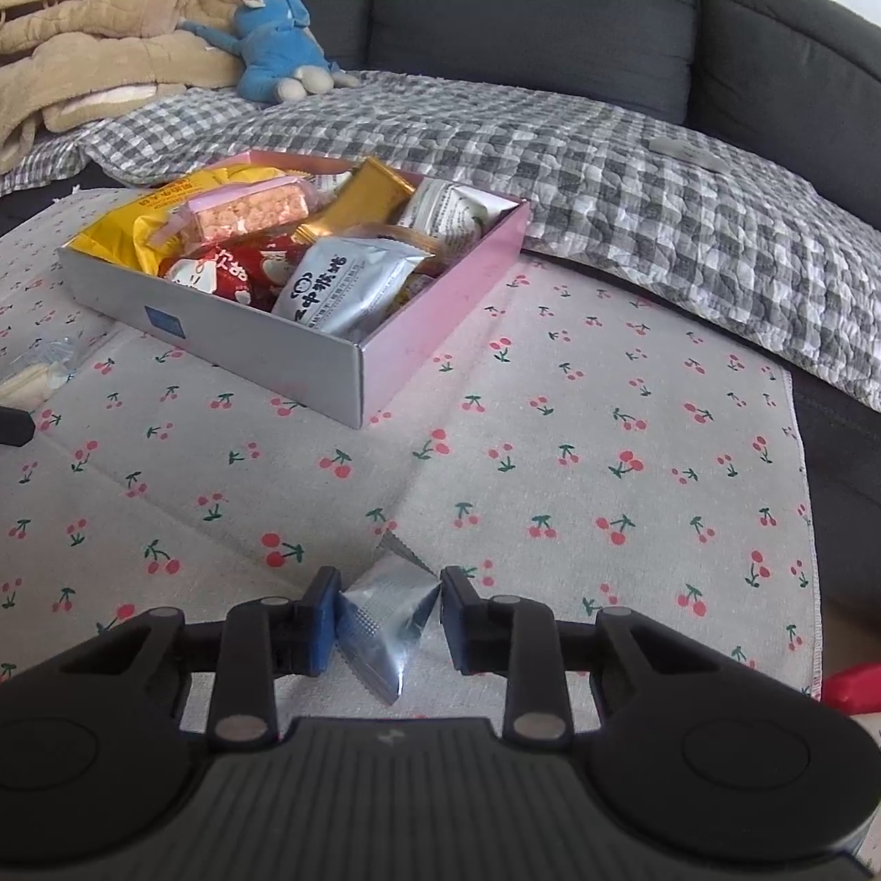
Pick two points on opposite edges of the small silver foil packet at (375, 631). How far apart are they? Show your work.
True span ≈ 3.5 cm
Edges: (357, 678), (404, 558)
Span in the image = √((404 − 357)² + (678 − 558)²) = 129 px
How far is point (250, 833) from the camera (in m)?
0.038
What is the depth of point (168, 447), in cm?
20.9
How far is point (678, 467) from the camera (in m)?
0.205
